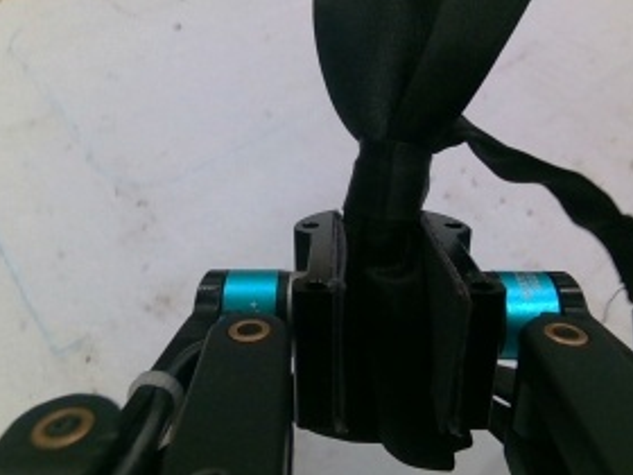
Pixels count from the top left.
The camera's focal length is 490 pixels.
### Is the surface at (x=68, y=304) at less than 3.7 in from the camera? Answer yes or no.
no

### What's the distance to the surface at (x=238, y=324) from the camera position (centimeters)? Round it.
about 7 cm

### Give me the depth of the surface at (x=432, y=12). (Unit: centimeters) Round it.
about 9 cm

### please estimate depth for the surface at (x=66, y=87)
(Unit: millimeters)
about 280 mm

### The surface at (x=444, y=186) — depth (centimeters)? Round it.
about 25 cm

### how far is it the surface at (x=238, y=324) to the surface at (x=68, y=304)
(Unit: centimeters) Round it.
about 16 cm

